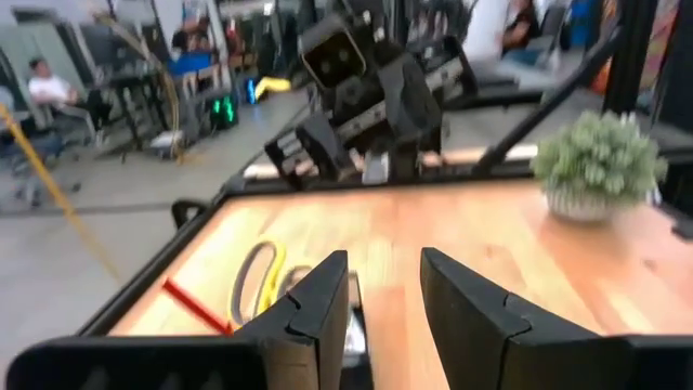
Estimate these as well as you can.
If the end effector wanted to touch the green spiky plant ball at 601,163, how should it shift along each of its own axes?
It's 30.3 cm to the right, 5.1 cm down and 32.7 cm forward.

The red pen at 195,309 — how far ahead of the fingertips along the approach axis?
The red pen at 195,309 is 9.2 cm ahead.

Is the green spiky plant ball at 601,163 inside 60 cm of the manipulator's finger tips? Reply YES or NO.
YES

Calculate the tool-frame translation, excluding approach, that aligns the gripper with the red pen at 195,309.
In gripper coordinates, pointing the fingers straight at the red pen at 195,309 calls for a shift of 11.1 cm to the left and 9.0 cm down.

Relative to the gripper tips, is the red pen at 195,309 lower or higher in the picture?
The red pen at 195,309 is lower in the picture.

